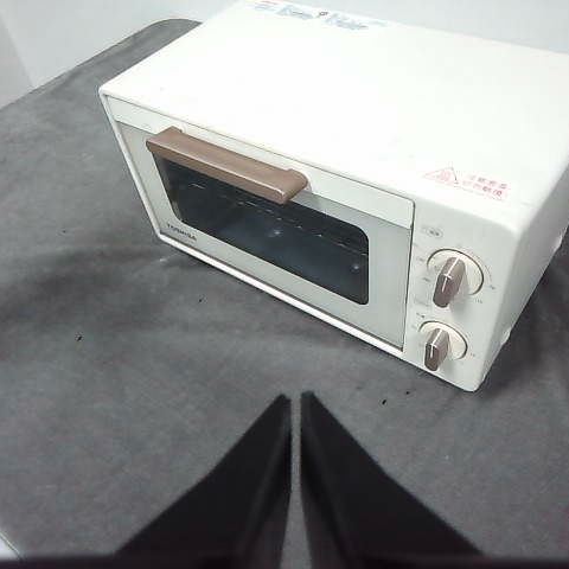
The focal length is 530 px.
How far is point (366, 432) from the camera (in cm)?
43.9
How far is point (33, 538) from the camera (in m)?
0.408
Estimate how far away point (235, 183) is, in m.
0.386
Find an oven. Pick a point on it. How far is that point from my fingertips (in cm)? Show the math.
Where the fingertips would meet: at (297, 411), depth ≈ 12.3 cm
Oven: at (366, 178), depth ≈ 34.1 cm
Forward = object depth − fingertip depth = 34.1 − 12.3 = 21.8 cm
Right of the fingertips ≈ 4.6 cm
Down from the fingertips ≈ -9.6 cm
Straight-line distance = √(forward² + right² + down²) = √(21.8² + 4.6² + (-9.6)²) = 24.3 cm
